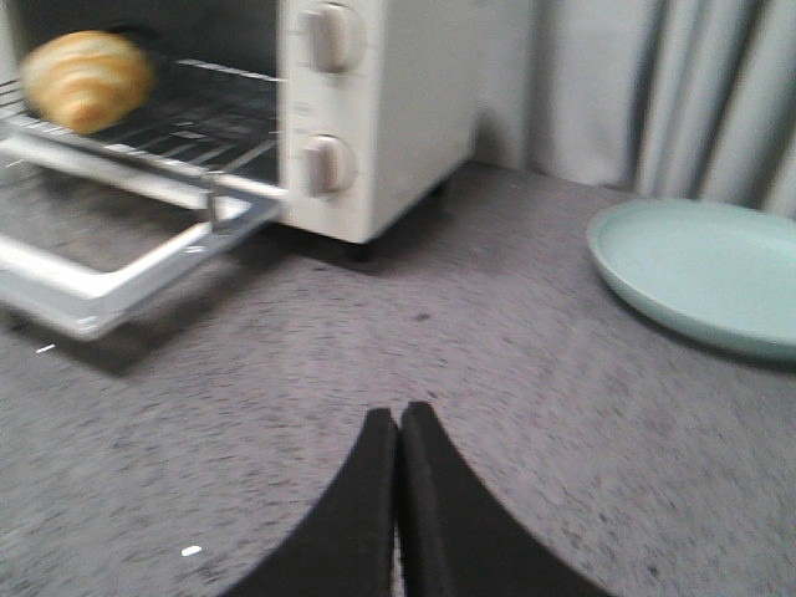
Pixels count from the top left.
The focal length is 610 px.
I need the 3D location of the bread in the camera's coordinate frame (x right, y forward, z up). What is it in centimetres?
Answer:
(-21.0, 40.9, 13.8)
